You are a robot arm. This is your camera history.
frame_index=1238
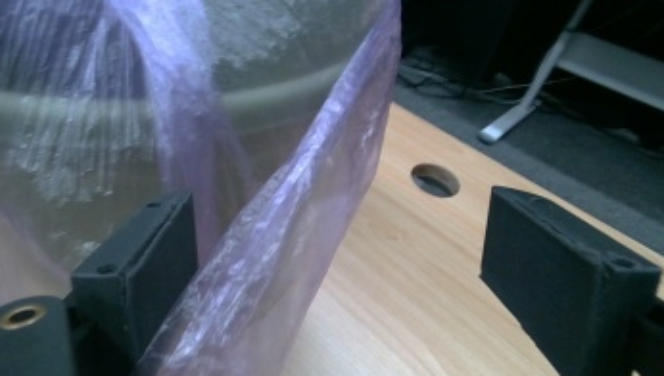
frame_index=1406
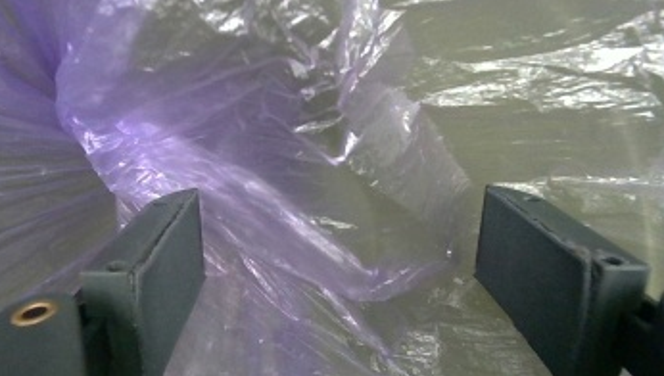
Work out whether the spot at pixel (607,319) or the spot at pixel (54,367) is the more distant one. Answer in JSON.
{"answer": "spot at pixel (607,319)"}
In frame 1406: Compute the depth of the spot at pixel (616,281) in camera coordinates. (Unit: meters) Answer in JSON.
{"answer_m": 0.07}
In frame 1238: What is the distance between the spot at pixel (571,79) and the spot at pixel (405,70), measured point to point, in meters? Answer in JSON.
{"answer_m": 0.71}
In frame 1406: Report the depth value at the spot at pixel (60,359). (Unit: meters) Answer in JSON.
{"answer_m": 0.05}
